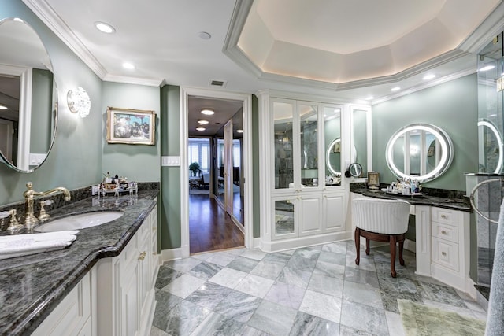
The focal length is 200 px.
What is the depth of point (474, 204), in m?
1.641
